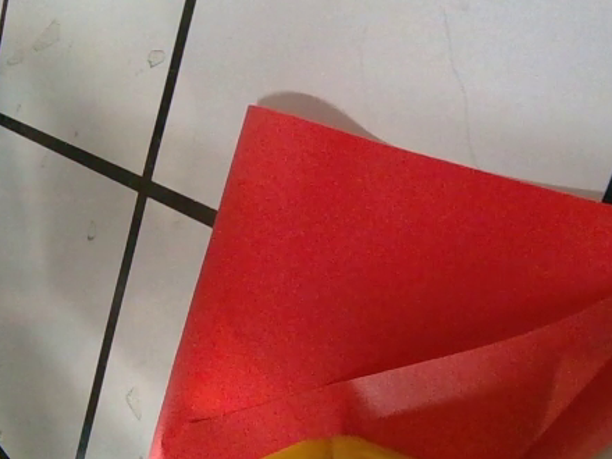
> How far is it from the point at (359, 398) over to the point at (255, 14)? (Unit: centimeters) Roughly is fine.
Best guess: 8 cm.
> Are the camera and the sheet seen at (433, 273) more than 10 cm apart? Write 1 for yes and 0 for no.
0
> Estimate the camera's range to the point at (239, 341). (Unit: centimeters) Roughly is fine.
Its depth is about 11 cm.
> Distance from camera: which is greater, the point at (255, 14) or the point at (359, 398)?
The point at (255, 14) is further.
> Tell me the distance from the camera to the point at (207, 64). (Unit: centimeters) Roughly is fine.
Roughly 12 cm.
> From the camera, how far is the point at (367, 209)? (Unit: centimeters) Roughly is fine.
The camera is 9 cm from the point at (367, 209).
> camera to the point at (47, 356) distance pls
(Unit: centimeters) Roughly is fine.
Estimated at 16 cm.
